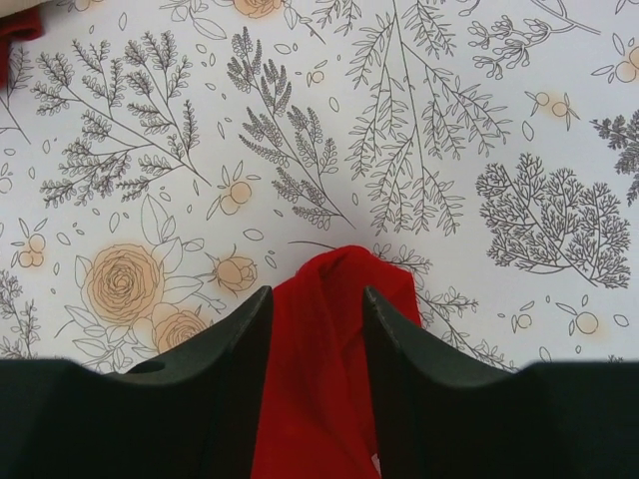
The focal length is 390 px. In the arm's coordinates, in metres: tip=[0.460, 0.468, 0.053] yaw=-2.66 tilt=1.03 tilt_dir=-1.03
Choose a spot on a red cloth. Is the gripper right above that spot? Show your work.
Red cloth: pixel (316, 434)
Going straight down, the gripper lands at: (318, 294)
Gap right in the image ~ -0.002 m
Gap up in the image ~ -0.058 m
Image right, in the arm's axes = (cos(yaw), sin(yaw)) = (cos(-2.66), sin(-2.66)) = (-0.886, -0.463)
Image up, in the arm's axes = (-sin(yaw), cos(yaw)) = (0.463, -0.886)
Move = gap right * image right + gap up * image up = -0.002 * (-0.886, -0.463) + (-0.058) * (0.463, -0.886) = (-0.025, 0.052) m
Target = tip + move = (0.460, 0.468) + (-0.025, 0.052) = (0.435, 0.520) m
Length of the move = sqrt((-0.025)**2 + 0.052**2) = 0.058 m
Lined up (within 0.02 m)? 0.058 >= 0.02, so no
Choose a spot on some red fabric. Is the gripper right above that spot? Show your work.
Red fabric: pixel (23, 25)
Going straight down, the gripper lands at: (318, 294)
Gap right in the image ~ -0.153 m
Gap up in the image ~ 0.137 m
Image right, in the arm's axes = (cos(yaw), sin(yaw)) = (cos(-2.66), sin(-2.66)) = (-0.886, -0.463)
Image up, in the arm's axes = (-sin(yaw), cos(yaw)) = (0.463, -0.886)
Move = gap right * image right + gap up * image up = -0.153 * (-0.886, -0.463) + 0.137 * (0.463, -0.886) = (0.199, -0.051) m
Target = tip + move = (0.460, 0.468) + (0.199, -0.051) = (0.659, 0.417) m
Length of the move = sqrt(0.199**2 + (-0.051)**2) = 0.205 m
Lined up (within 0.02 m)? 0.205 >= 0.02, so no
